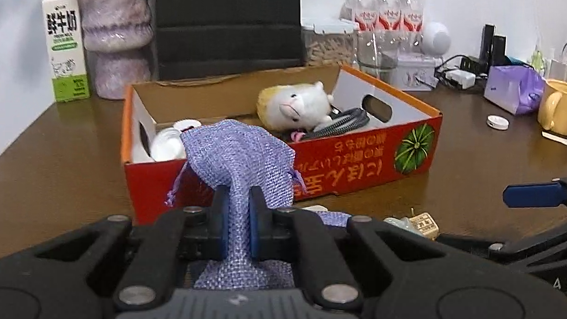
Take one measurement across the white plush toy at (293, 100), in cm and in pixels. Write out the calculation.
Real span: about 5.2 cm
Opposite edges: (292, 85), (297, 128)
Span in the image = sqrt((297 - 292)^2 + (128 - 85)^2) = 43 px
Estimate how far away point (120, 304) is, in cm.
5.5
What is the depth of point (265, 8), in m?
0.582
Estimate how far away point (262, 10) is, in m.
0.584
